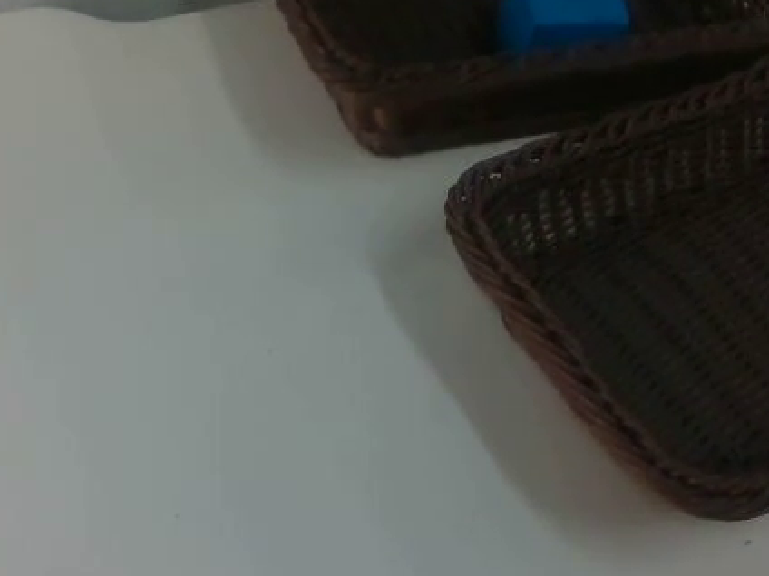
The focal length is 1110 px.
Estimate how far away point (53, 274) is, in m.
0.519
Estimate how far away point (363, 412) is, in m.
0.490
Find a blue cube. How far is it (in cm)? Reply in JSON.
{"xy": [564, 15], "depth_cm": 54.4}
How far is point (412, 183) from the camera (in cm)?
56.8
